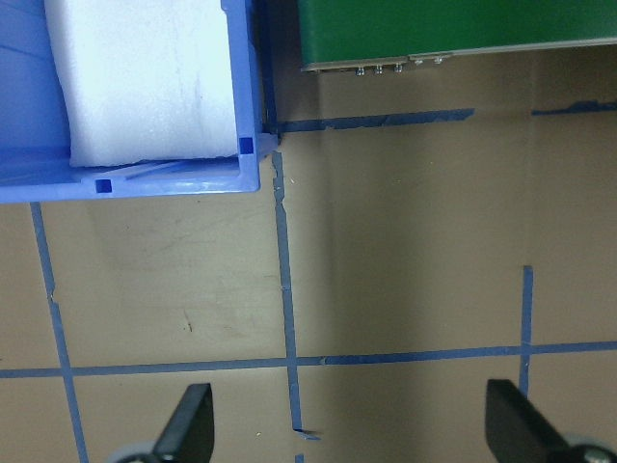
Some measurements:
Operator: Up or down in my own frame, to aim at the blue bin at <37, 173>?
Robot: To point right at the blue bin at <37, 173>, the image-frame shift for the gripper is up.
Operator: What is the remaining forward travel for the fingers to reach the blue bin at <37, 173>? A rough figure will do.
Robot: Along where the gripper points, the separation between its tips and the blue bin at <37, 173> is 21 centimeters.
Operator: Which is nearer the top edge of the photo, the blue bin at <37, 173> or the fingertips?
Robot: The blue bin at <37, 173> is closer to the top edge than the fingertips.
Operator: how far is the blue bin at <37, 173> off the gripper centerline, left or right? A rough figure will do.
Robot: With respect to the gripper tips, the lateral displacement of the blue bin at <37, 173> is 23 centimeters left.
